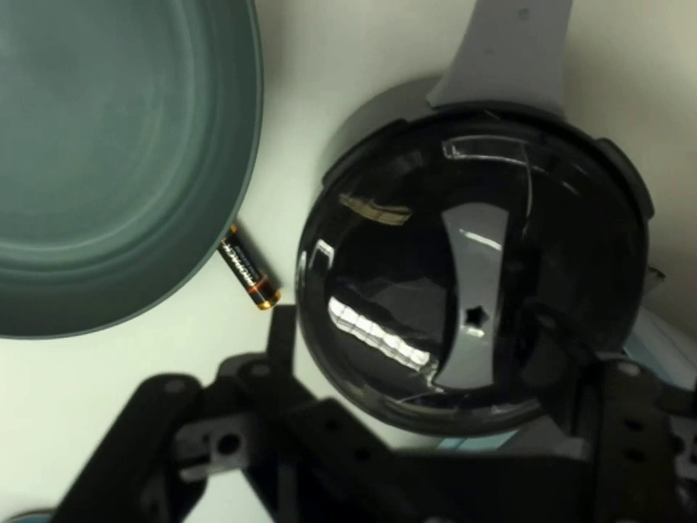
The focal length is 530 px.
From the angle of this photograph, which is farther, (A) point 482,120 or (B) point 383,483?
(A) point 482,120

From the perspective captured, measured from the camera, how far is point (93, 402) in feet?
1.039

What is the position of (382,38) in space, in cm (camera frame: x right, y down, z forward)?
(1.4, -9.1, 22.1)

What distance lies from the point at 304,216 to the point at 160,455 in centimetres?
17.6

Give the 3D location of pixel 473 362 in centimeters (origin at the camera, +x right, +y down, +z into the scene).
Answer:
(4.0, 3.3, 17.6)

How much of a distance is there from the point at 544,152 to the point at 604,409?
0.261ft

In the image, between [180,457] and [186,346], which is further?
[186,346]

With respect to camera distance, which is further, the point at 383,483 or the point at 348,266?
the point at 348,266

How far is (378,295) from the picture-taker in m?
0.172

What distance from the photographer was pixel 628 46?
0.224 metres

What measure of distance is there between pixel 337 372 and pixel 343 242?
1.89 inches

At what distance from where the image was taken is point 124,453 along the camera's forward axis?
3.57 inches

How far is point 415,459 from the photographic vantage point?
94mm

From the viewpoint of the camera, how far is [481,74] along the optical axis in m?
0.158

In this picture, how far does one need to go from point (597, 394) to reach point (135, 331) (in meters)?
0.246

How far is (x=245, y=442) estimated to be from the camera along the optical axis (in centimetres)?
11.6

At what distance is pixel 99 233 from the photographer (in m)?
0.258

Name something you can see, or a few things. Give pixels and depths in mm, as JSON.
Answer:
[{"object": "lid", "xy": [390, 269], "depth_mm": 168}, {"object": "grey strap-like knob", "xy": [475, 290], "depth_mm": 166}]
